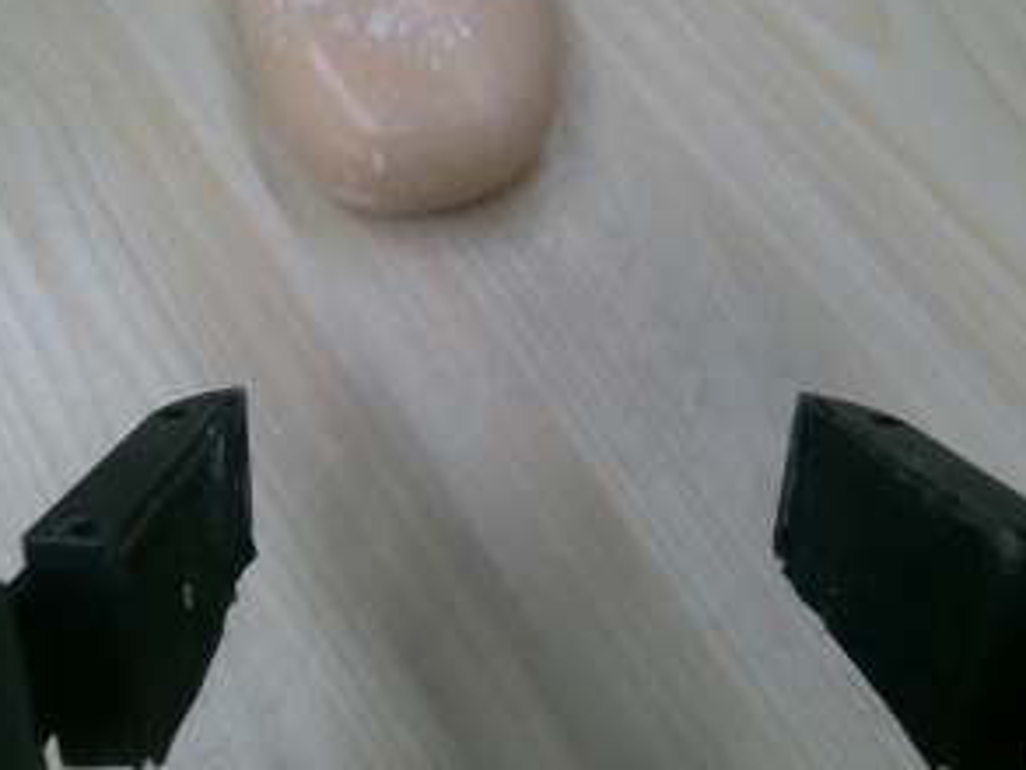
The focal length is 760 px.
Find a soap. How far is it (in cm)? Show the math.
Location: (400, 71)
Opposite edges: (253, 87), (555, 87)
Apparent span = 555 - 253 = 302 px
Actual span ~ 5.4 cm
Depth = focal length * actual span / apparent span = 760 * 5.4 / 302 = 13.6 cm
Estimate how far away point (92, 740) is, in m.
0.067
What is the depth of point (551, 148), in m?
0.153
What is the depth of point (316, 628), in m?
0.135
